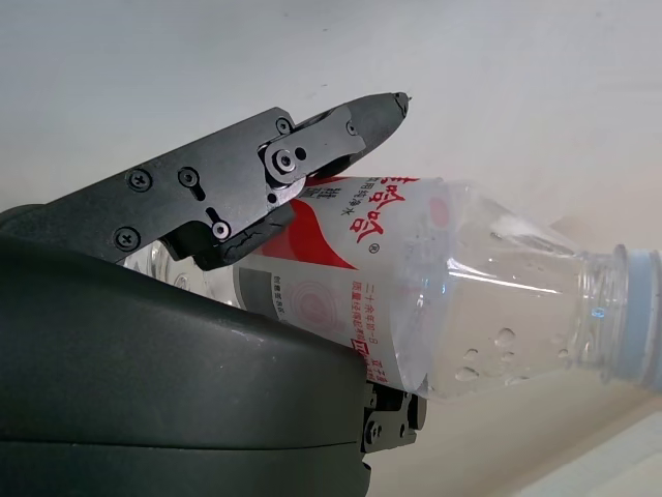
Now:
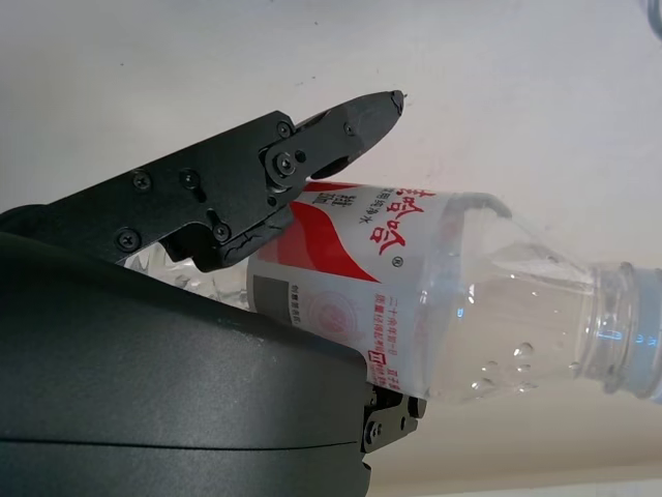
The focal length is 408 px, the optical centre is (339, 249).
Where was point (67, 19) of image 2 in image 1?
[84, 78]
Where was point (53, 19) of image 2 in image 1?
[69, 81]
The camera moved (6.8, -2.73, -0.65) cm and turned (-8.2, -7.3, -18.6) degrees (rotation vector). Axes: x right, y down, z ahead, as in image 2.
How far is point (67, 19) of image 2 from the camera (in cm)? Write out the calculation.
In image 1: (84, 78)
Lens distortion: small
Corrected for the turn = (84, 78) rotated by (8.2, 7.3, 18.6) degrees = (209, -50)
Disparity in x = 209 - 67 = 142 px
Pixels from centre = 209 - 339 = -130 px
Depth = (focal length * move right - pixels from centre * move ahead) / disparity = (408 * 6.8 - (-130) * (-0.65)) / 142 = (2774.4 - 84.5) / 142 = 2689.9 / 142 = 18.9 cm
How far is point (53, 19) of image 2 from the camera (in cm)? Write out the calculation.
In image 1: (69, 81)
Lens distortion: small
Corrected for the turn = (69, 81) rotated by (8.2, 7.3, 18.6) degrees = (195, -50)
Disparity in x = 195 - 53 = 142 px
Pixels from centre = 195 - 339 = -144 px
Depth = (focal length * move right - pixels from centre * move ahead) / disparity = (408 * 6.8 - (-144) * (-0.65)) / 142 = (2774.4 - 93.6) / 142 = 2680.8 / 142 = 18.9 cm
